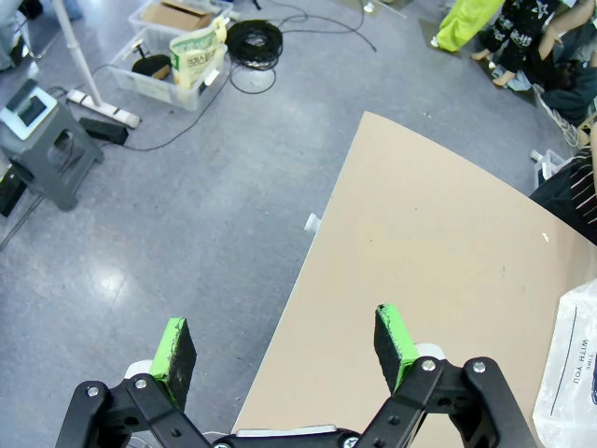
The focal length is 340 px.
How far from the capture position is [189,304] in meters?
1.344

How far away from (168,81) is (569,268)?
76.00 inches

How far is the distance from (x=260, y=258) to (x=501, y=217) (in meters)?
1.071

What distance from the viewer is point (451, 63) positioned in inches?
84.06

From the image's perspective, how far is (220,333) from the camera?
1.325 m

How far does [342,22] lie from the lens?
207.0 cm

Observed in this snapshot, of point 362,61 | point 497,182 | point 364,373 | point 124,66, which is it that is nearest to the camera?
point 364,373

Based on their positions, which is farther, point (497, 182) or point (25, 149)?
point (25, 149)

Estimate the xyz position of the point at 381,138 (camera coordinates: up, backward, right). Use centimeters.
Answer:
(17.1, -53.9, 12.7)

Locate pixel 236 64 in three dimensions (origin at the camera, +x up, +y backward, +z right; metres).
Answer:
(1.040, -1.786, -0.408)

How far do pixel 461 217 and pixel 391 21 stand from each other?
2403 millimetres

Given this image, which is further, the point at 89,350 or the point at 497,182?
the point at 89,350

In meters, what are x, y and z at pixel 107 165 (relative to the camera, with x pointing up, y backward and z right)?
(0.379, -1.485, -1.006)

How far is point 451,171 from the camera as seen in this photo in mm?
545

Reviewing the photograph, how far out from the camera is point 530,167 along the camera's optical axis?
195.0 centimetres

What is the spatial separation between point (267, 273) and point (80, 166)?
1.057 meters

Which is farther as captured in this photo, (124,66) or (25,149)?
(124,66)

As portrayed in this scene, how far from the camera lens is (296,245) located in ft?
4.885

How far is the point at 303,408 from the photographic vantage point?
389 millimetres

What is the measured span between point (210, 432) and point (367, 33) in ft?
8.446

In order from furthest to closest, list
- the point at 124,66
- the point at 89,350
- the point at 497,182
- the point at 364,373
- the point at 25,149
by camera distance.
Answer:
the point at 124,66
the point at 89,350
the point at 25,149
the point at 497,182
the point at 364,373

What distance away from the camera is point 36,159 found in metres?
1.027

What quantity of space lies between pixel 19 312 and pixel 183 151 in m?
1.191
